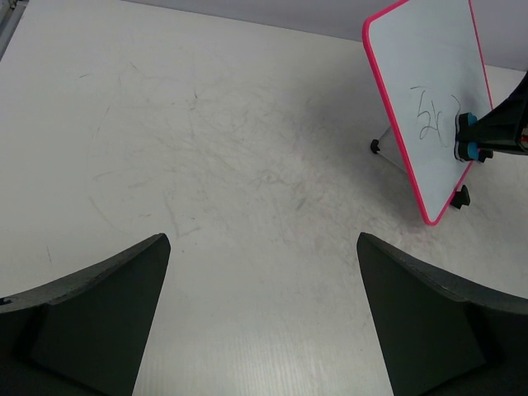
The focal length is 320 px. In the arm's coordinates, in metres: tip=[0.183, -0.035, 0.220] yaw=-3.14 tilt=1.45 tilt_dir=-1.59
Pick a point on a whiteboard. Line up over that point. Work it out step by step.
Whiteboard: pixel (421, 43)
Spot straight below the gripper: (219, 330)
Gap right in the image ≈ 0.226 m
Gap up in the image ≈ 0.343 m
Image right, in the arm's axes = (cos(yaw), sin(yaw)) = (cos(-3.14), sin(-3.14)) = (-1.000, -0.002)
Image up, in the arm's axes = (-sin(yaw), cos(yaw)) = (0.002, -1.000)
Move = gap right × image right + gap up × image up = 0.226 × (-1.000, -0.002) + 0.343 × (0.002, -1.000) = (-0.225, -0.343) m
New position = tip + move = (0.183, -0.035) + (-0.225, -0.343) = (-0.042, -0.378) m
Length of the move = √((-0.225)² + (-0.343)²) = 0.410 m
Lined up before the move (within 0.02 m)? 0.410 ≥ 0.02, so no
